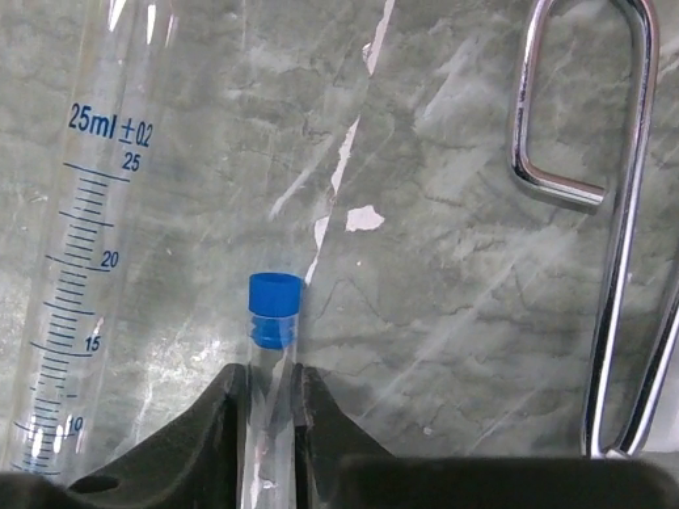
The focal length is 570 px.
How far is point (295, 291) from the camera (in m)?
0.143
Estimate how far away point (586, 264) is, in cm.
13.9
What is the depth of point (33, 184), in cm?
14.3
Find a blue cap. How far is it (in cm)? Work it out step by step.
Position in the image: (274, 286)
Endpoints: (276, 273), (276, 349)
Span in pixels = 349 - 273 = 76 px
Actual span ≈ 2.0 cm
Distance = focal length · actual span / span in pixels = 570 · 2.0 / 76 = 15.0 cm
